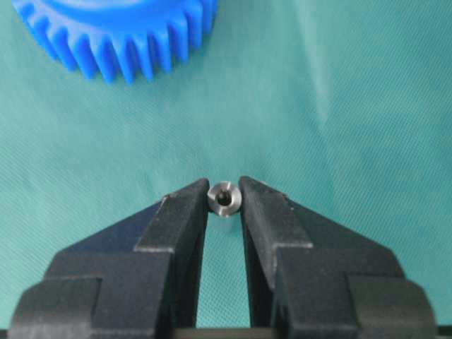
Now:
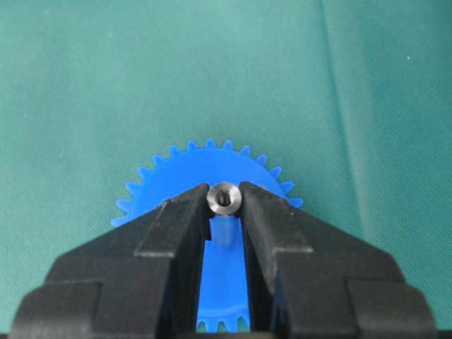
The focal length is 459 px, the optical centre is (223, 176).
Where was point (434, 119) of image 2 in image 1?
out of view
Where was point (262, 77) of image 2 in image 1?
out of view
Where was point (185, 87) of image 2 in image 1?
out of view
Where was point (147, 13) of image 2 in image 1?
out of view
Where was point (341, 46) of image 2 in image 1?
out of view
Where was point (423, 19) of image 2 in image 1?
out of view
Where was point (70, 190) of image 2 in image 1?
out of view
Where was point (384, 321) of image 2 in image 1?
on the gripper
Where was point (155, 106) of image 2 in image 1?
out of view
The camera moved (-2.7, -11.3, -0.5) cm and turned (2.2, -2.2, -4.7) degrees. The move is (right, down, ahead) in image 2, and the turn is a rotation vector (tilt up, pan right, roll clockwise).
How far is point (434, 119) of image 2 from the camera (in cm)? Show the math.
In image 1: out of view, so can't triangulate
Depth: about 22.3 cm
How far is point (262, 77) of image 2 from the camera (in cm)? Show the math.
In image 1: out of view, so can't triangulate
Depth: about 22.7 cm
